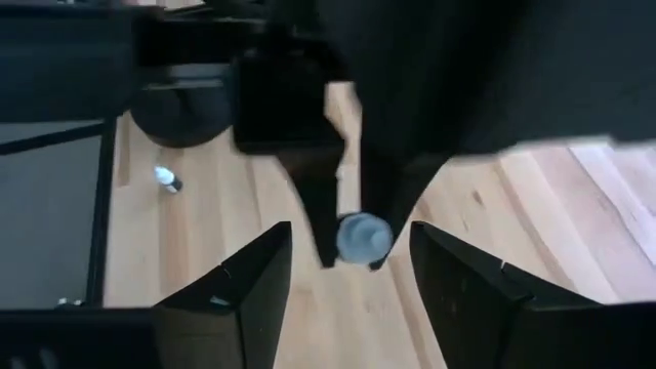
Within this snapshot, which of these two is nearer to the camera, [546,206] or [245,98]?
[245,98]

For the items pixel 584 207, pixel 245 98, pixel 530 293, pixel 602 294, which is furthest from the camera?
pixel 584 207

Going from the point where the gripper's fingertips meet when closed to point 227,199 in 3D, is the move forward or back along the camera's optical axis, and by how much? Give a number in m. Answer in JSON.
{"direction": "forward", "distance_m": 0.305}

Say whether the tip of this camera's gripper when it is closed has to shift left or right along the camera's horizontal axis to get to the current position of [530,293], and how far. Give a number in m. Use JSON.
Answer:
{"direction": "right", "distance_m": 0.029}

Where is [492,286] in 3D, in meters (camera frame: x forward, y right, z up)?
(0.068, 0.034, -0.021)

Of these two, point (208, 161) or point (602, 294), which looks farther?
point (208, 161)

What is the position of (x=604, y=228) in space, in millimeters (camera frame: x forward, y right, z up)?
(375, 316, -52)

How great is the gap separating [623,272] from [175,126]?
555mm

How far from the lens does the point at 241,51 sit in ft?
0.30

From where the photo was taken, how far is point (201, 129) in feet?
1.46

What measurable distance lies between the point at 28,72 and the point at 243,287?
0.06 metres

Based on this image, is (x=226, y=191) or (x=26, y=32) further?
(x=226, y=191)

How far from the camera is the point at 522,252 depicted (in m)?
0.37

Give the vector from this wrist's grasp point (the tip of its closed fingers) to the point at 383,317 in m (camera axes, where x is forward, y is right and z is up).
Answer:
(0.236, 0.049, -0.121)

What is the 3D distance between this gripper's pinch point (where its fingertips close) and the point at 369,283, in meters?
0.27

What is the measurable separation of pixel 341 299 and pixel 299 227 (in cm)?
9.5

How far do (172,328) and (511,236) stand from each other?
1.350 ft

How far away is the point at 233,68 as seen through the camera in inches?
3.30

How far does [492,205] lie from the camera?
1.293 ft

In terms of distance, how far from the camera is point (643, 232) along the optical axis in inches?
14.59

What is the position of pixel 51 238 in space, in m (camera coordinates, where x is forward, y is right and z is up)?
(0.402, -0.334, -0.068)

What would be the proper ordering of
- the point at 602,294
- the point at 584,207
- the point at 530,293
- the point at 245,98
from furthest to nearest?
the point at 584,207 → the point at 602,294 → the point at 245,98 → the point at 530,293

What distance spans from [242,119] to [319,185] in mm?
34

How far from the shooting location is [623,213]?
38.1 centimetres

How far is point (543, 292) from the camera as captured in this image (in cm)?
6.4

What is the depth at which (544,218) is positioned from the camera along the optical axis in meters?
0.38
